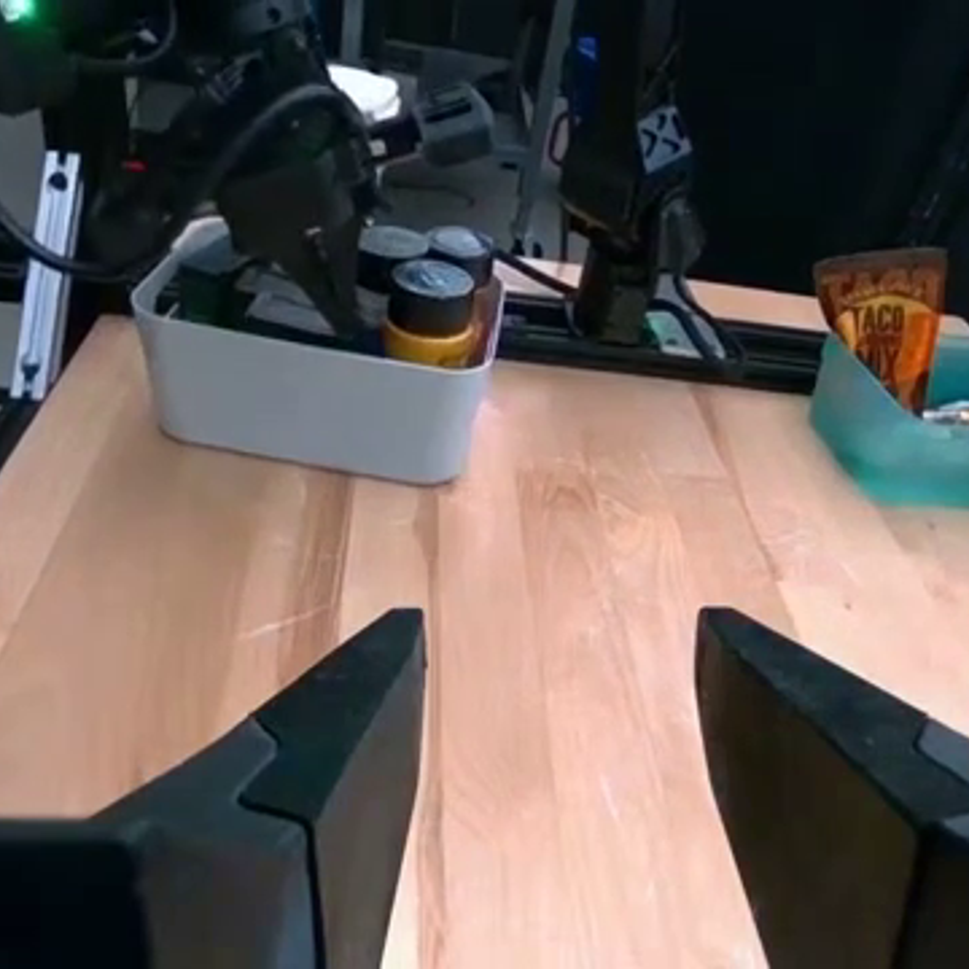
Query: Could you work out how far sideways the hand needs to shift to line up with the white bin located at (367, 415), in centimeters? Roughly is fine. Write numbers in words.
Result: left seven centimetres
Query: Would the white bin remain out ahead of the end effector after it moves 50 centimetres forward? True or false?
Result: false
